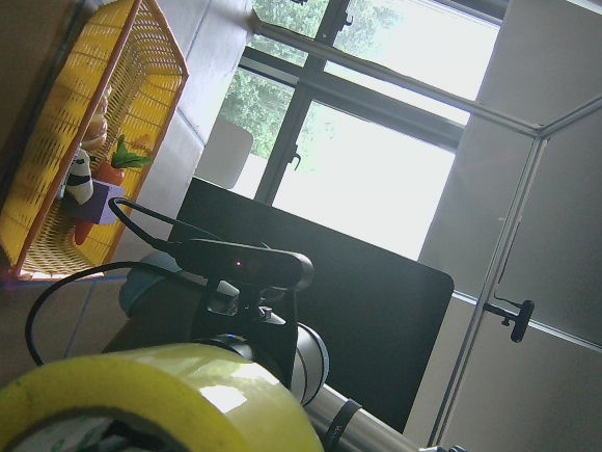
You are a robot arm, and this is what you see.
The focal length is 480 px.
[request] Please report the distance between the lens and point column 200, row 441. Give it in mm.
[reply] I'd estimate 150 millimeters.
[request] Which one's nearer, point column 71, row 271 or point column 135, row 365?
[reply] I'd say point column 135, row 365.
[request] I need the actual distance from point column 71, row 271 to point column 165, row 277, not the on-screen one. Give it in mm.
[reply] Just about 326 millimeters.
